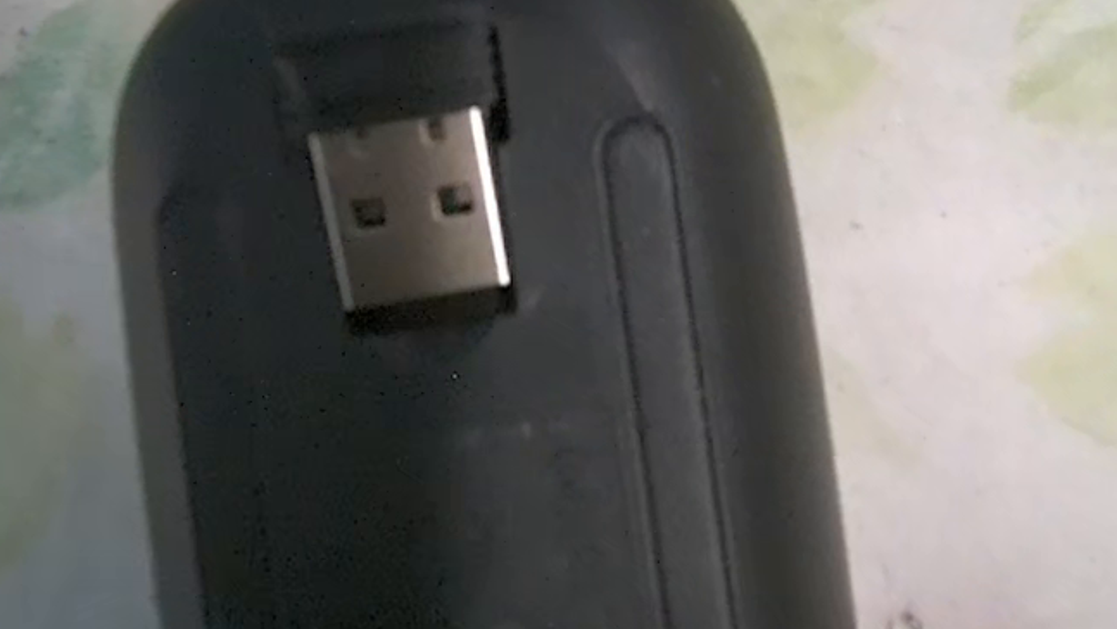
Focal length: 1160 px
**I'm curious how wide the wireless mouse receiver is.
a. 1.2 cm b. 2.4 cm**
a. 1.2 cm

**Give the depth of the black mouse relative to the camera.
a. 4.2 cm b. 2.2 cm c. 8.1 cm d. 1.1 cm**
c. 8.1 cm

**How much distance lies between the wireless mouse receiver @ [416, 215] and the black mouse @ [522, 628], point to point?
a. 2.8 cm b. 1.5 cm**
a. 2.8 cm

